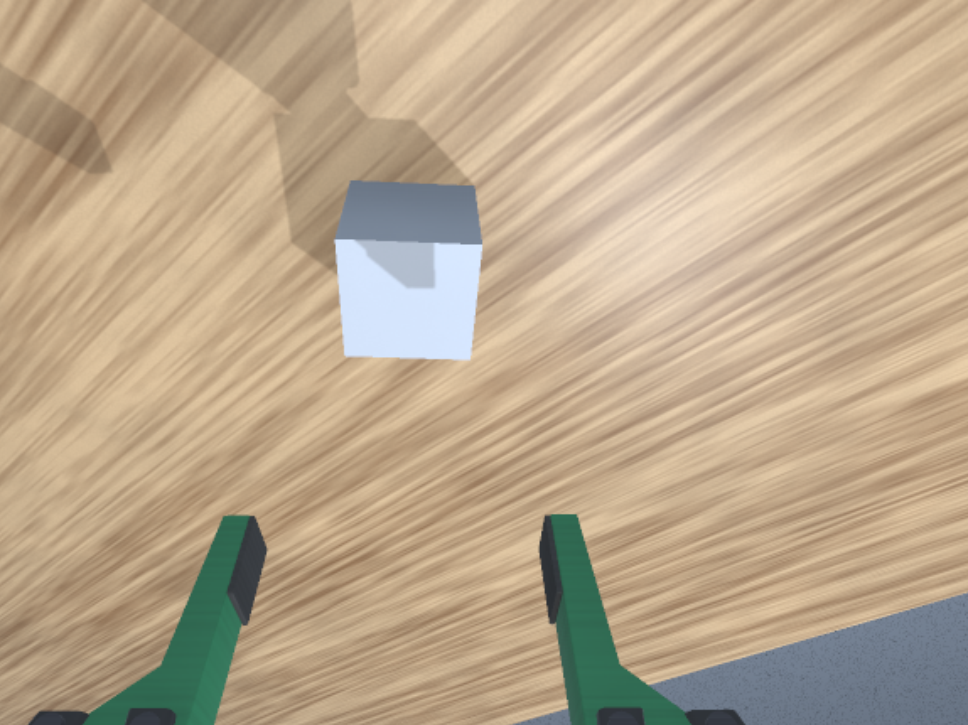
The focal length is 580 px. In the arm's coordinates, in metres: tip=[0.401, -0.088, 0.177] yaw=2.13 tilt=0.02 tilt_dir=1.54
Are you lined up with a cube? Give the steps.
Cube: pixel (408, 270)
Going straight down, the gripper lands at: (412, 291)
Gap right in the image ≈ 0.001 m
Gap up in the image ≈ 0.029 m
Image right, in the arm's axes = (cos(yaw), sin(yaw)) = (cos(2.13), sin(2.13)) = (-0.531, 0.848)
Image up, in the arm's axes = (-sin(yaw), cos(yaw)) = (-0.848, -0.531)
Move = gap right × image right + gap up × image up = 0.001 × (-0.531, 0.848) + 0.029 × (-0.848, -0.531) = (-0.025, -0.015) m
Target = tip + move = (0.401, -0.088) + (-0.025, -0.015) = (0.376, -0.103) m
Distance to move = √((-0.025)² + (-0.015)²) = 0.029 m
Lined up (within 0.02 m)? 0.029 ≥ 0.02, so no
